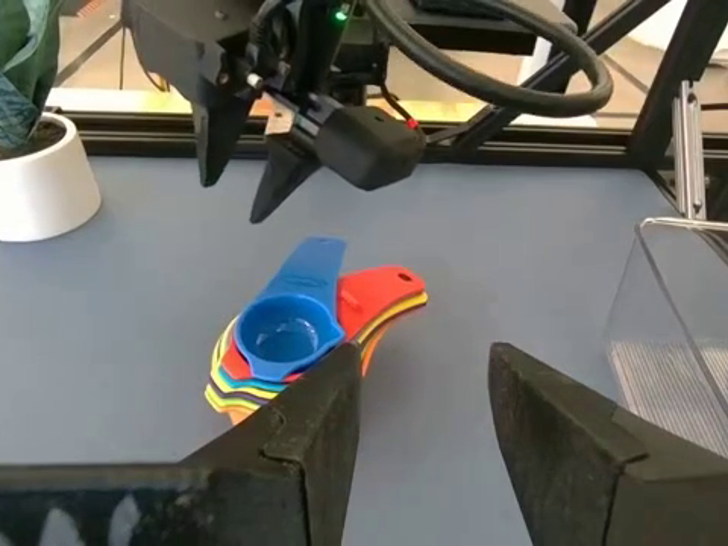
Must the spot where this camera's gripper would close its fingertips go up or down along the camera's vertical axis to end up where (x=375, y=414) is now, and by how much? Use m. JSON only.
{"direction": "down", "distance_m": 0.069}

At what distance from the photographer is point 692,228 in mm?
310

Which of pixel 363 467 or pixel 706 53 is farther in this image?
pixel 706 53

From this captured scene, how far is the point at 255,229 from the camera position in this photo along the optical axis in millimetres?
446

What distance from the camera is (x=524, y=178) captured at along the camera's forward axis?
542 mm

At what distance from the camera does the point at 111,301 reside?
0.369m

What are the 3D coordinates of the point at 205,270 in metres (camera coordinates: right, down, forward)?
(-0.127, -0.002, 0.401)

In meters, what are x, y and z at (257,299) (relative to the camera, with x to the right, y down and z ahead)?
(-0.060, 0.015, 0.278)

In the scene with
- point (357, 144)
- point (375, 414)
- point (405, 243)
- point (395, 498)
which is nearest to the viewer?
point (357, 144)

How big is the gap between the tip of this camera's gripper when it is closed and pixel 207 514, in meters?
0.077

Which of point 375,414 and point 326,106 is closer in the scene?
point 326,106

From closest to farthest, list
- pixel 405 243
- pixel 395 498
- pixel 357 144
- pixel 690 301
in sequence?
pixel 357 144, pixel 395 498, pixel 690 301, pixel 405 243

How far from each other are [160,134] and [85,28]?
367.2 cm

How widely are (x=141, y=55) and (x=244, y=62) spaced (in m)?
0.051

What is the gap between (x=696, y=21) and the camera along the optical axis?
474 mm

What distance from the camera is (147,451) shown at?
11.12 inches

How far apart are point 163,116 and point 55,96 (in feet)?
0.511

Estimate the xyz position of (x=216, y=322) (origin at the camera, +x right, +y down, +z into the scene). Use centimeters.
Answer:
(-10.7, 3.6, 35.9)

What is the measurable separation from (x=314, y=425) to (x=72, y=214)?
439 mm

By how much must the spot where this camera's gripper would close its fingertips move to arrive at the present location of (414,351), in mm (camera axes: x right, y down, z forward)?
(22, 35, 239)

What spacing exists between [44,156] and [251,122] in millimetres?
231

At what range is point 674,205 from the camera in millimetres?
518

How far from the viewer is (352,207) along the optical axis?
1.579 feet

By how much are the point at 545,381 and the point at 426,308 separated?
29.8cm

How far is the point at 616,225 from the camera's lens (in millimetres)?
483

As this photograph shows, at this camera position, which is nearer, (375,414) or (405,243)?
(375,414)

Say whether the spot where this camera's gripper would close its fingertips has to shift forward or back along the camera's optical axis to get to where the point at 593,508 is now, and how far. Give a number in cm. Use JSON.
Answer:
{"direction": "back", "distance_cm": 4.7}
